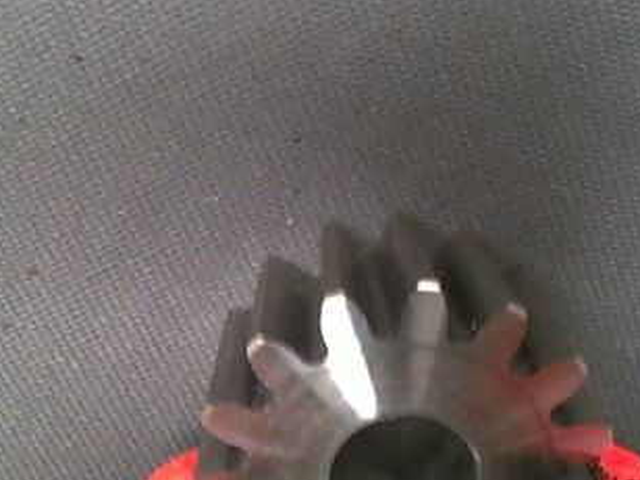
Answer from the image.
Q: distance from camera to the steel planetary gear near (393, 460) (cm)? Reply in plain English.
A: Approximately 7.6 cm.
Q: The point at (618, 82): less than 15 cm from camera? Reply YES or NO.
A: YES
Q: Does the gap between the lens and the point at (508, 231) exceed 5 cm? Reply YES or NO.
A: YES
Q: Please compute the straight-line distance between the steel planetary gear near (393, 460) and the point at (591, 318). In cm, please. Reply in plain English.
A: Best guess: 3.8 cm.
